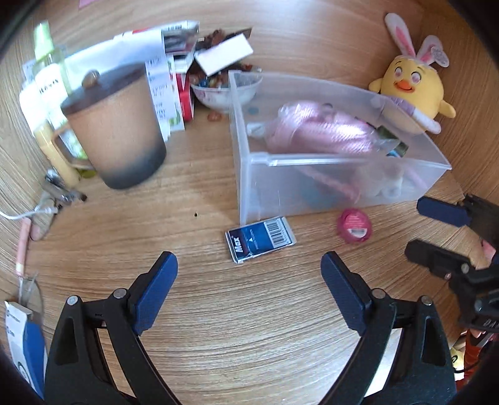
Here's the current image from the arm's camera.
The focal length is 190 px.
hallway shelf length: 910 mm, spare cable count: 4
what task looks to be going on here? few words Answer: picking up or sorting small tabletop items
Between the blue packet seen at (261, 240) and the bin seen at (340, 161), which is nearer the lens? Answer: The bin
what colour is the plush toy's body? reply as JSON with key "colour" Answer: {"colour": "yellow"}
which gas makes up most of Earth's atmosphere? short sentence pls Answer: Nitrogen makes up most of Earth's atmosphere.
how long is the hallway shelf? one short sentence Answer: The hallway shelf is 910 mm long.
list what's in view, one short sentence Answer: There's a clear plastic tub, a plush toy with bunny ears, a brown mug-like container, a small blue and white packet, a round pink item, a bowl of small things and black gripper fingers on a wooden surface.
